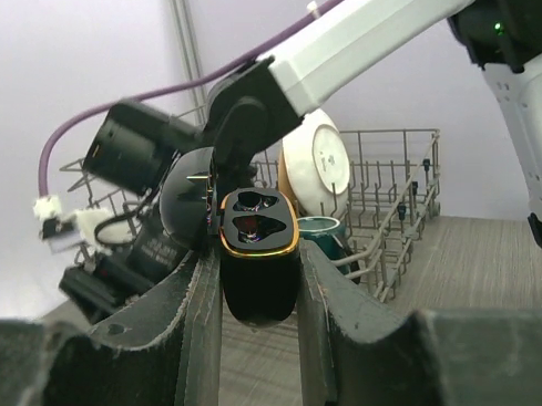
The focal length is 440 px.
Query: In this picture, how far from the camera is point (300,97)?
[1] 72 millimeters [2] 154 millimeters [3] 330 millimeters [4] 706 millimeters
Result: 3
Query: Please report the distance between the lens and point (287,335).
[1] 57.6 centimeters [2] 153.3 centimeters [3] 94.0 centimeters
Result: 1
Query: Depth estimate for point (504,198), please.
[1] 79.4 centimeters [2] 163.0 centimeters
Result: 1
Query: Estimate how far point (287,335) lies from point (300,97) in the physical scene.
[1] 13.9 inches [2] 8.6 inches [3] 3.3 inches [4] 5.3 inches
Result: 1
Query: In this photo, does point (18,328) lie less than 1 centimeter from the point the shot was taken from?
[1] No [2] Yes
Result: 1
